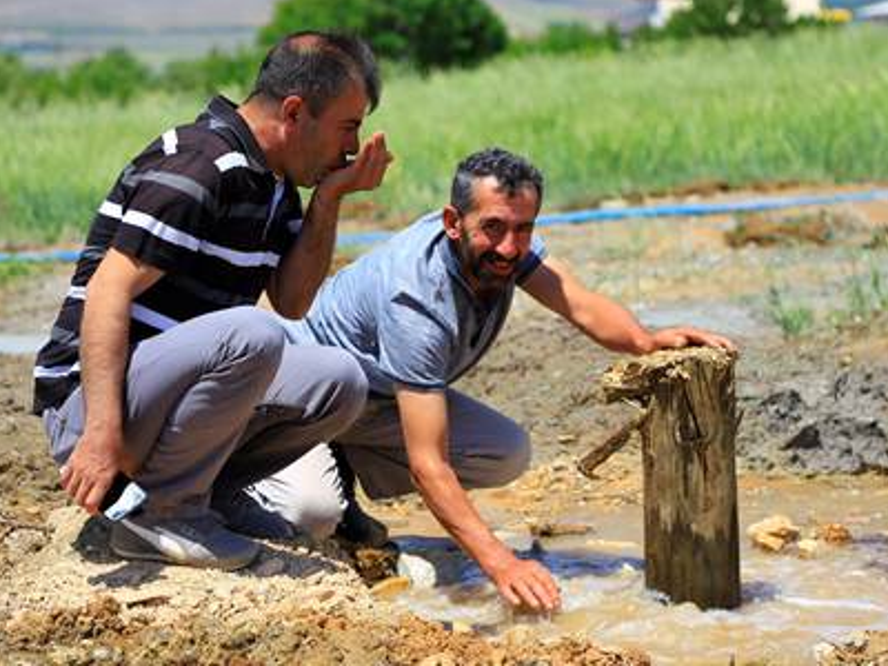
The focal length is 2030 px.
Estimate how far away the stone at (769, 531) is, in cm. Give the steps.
Edges: (745, 534), (800, 534)
True size ~ 15.0 cm
Size in the image = 800 - 745 = 55 px
Distance = focal length * true size / size in the image = 2030 * 15.0 / 55 = 553.6 cm
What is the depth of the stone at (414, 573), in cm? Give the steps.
Edges: (397, 570), (436, 570)
True size ~ 10.1 cm
Size in the image = 436 - 397 = 39 px
Distance = focal length * true size / size in the image = 2030 * 10.1 / 39 = 525.7 cm
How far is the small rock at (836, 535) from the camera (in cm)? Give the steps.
Edges: (815, 531), (852, 535)
True size ~ 10.4 cm
Size in the image = sqrt((852 - 815)**2 + (535 - 531)**2) = 37 px
Distance = focal length * true size / size in the image = 2030 * 10.4 / 37 = 570.6 cm
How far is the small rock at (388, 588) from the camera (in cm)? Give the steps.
Edges: (373, 594), (409, 578)
True size ~ 10.1 cm
Size in the image = sqrt((409 - 373)**2 + (594 - 578)**2) = 39 px
Distance = focal length * true size / size in the image = 2030 * 10.1 / 39 = 525.7 cm
